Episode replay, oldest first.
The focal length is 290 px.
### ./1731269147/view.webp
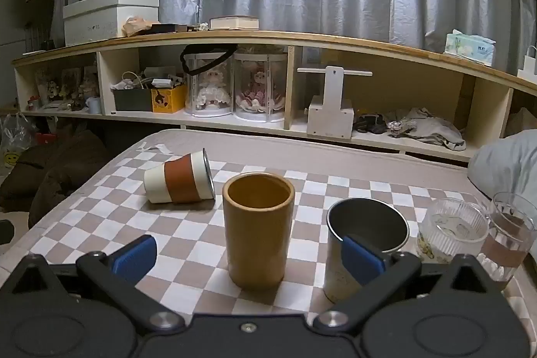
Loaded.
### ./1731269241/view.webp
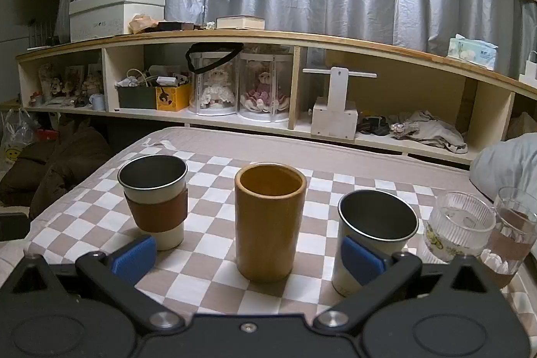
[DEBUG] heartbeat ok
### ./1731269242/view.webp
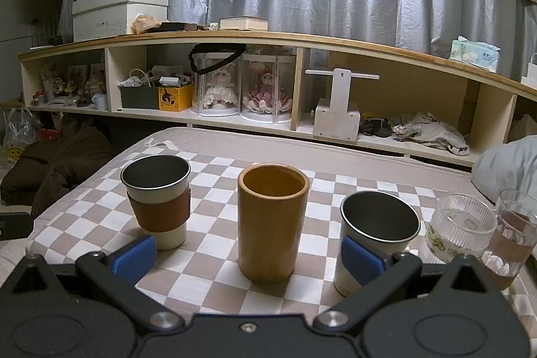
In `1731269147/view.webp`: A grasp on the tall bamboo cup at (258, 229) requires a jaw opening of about 0.067 m.
